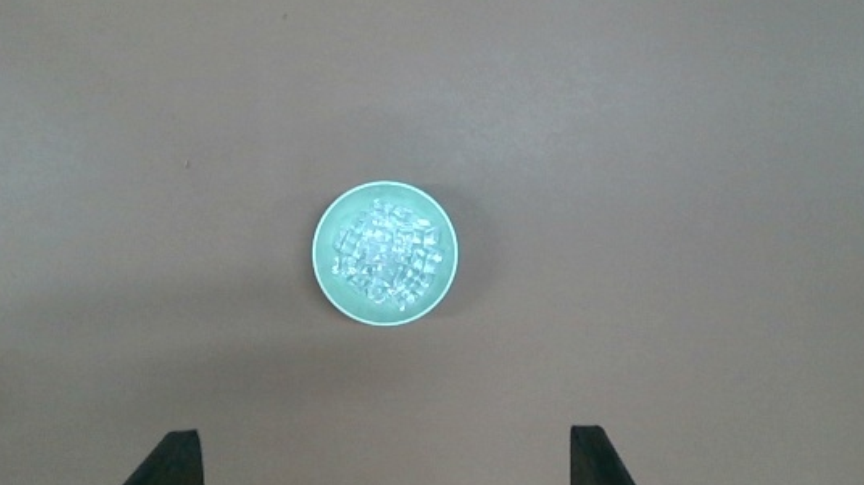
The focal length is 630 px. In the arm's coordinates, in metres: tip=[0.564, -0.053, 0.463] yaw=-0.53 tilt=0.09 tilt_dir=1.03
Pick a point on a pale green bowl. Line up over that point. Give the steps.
Pale green bowl: at (350, 302)
Where the gripper would land: (412, 262)
Offset right in the image ≈ -0.060 m
Offset up in the image ≈ -0.036 m
Image right, in the arm's axes = (cos(yaw), sin(yaw)) = (cos(-0.53), sin(-0.53)) = (0.863, -0.506)
Image up, in the arm's axes = (-sin(yaw), cos(yaw)) = (0.506, 0.863)
Move = offset right · image right + offset up · image up = -0.060 · (0.863, -0.506) + (-0.036) · (0.506, 0.863) = (-0.070, -0.001) m
Target = tip + move = (0.564, -0.053) + (-0.070, -0.001) = (0.494, -0.054) m
Distance to move = √((-0.070)² + (-0.001)²) = 0.070 m
Lined up before the move (within 0.02 m)? 0.070 ≥ 0.02, so no
